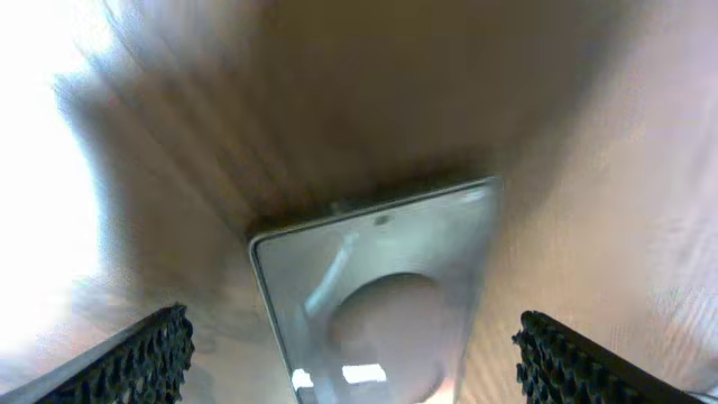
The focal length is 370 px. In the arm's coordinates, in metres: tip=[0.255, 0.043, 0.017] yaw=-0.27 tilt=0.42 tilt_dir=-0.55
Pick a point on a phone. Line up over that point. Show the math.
Phone: at (370, 314)
Where the gripper would land: (326, 268)
Gap right in the picture: about 0.016 m
Gap up in the picture: about -0.029 m
Picture right, in the arm's axes = (cos(yaw), sin(yaw)) = (cos(-0.27), sin(-0.27)) = (0.964, -0.267)
Picture up, in the arm's axes = (-sin(yaw), cos(yaw)) = (0.267, 0.964)
Move = gap right * picture right + gap up * picture up = 0.016 * (0.964, -0.267) + (-0.029) * (0.267, 0.964) = (0.008, -0.032) m
Goal = tip + move = (0.255, 0.043) + (0.008, -0.032) = (0.263, 0.011) m
Length of the move = sqrt(0.008^2 + (-0.032)^2) = 0.033 m
Lined up before moving (within 0.02 m)? 0.033 >= 0.02, so no
